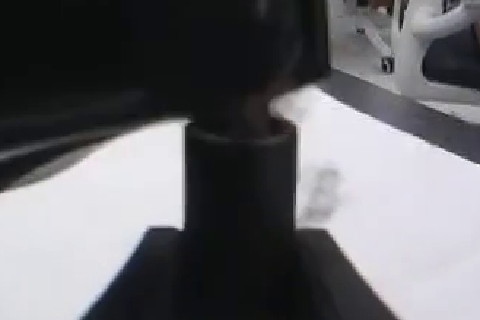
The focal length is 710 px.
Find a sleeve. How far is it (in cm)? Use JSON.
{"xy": [238, 222], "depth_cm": 10.6}
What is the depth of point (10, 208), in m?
0.588
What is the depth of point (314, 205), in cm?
57.8
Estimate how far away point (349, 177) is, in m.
0.621
